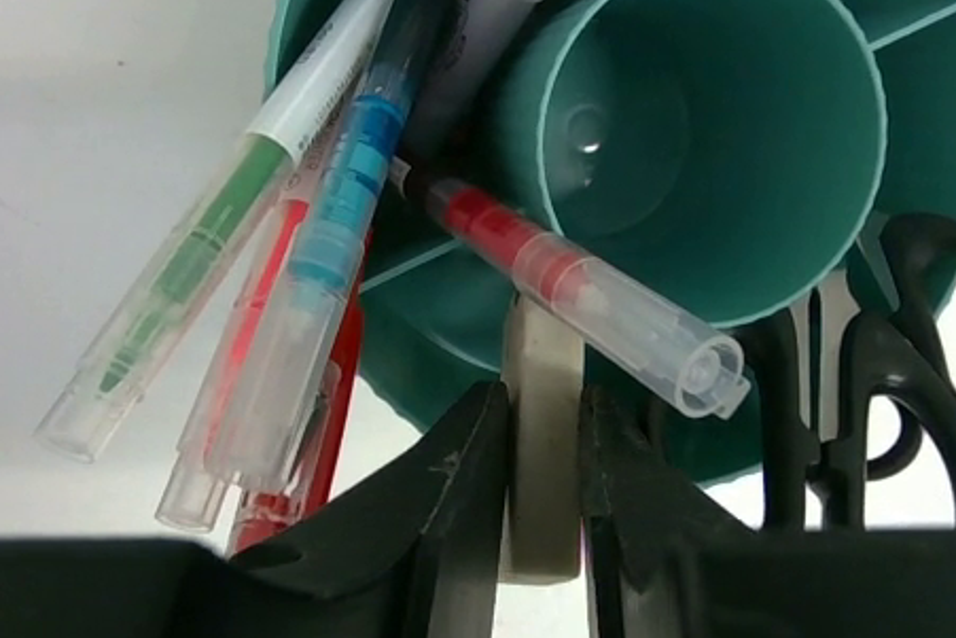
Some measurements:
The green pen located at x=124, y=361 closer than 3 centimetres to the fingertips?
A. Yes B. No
B.
